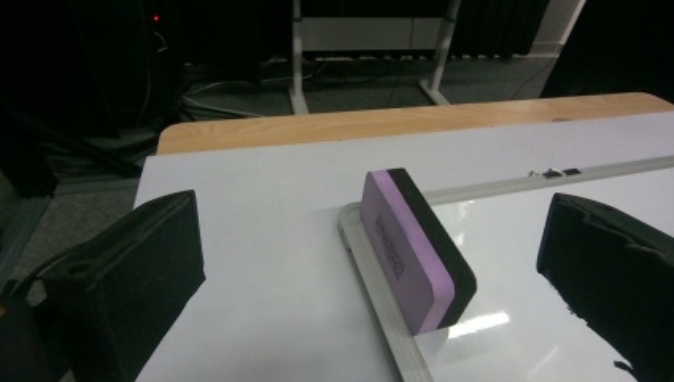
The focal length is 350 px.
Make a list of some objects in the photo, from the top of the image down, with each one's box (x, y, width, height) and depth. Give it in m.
1. white metal stand: [289, 0, 172, 115]; 1.665 m
2. whiteboard: [135, 113, 539, 269]; 0.235 m
3. purple whiteboard eraser: [361, 169, 116, 167]; 0.184 m
4. whiteboard: [370, 169, 304, 213]; 0.222 m

